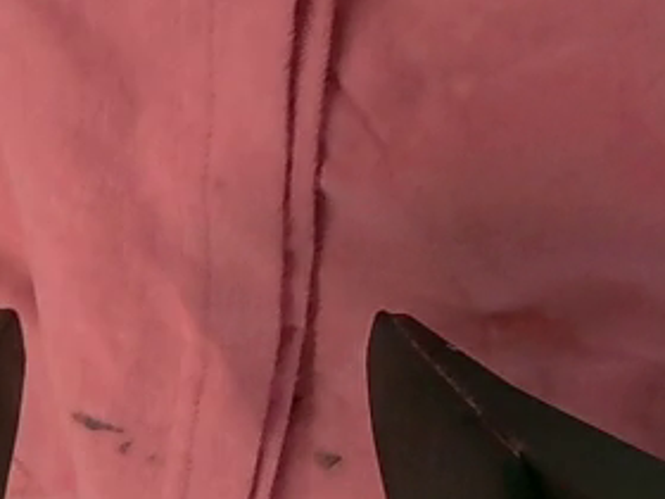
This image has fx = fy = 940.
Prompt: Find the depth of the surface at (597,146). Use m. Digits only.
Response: 0.150

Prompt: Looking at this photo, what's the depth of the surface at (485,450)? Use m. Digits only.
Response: 0.092

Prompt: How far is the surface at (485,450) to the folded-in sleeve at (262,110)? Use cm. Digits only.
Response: 8.8

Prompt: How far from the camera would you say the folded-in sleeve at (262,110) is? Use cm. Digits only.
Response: 16.4

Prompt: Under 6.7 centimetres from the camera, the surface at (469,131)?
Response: no

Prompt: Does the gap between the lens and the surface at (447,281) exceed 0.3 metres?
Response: no

